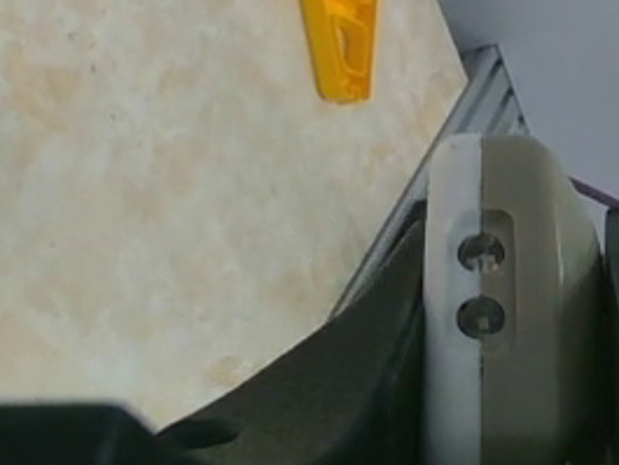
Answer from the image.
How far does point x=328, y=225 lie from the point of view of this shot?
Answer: 0.625 metres
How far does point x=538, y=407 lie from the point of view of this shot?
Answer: 0.104 metres
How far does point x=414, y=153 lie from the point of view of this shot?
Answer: 0.727 metres
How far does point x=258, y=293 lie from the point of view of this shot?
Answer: 0.564 metres
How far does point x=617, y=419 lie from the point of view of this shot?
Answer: 0.113 metres
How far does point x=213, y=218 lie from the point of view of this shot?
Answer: 0.541 metres
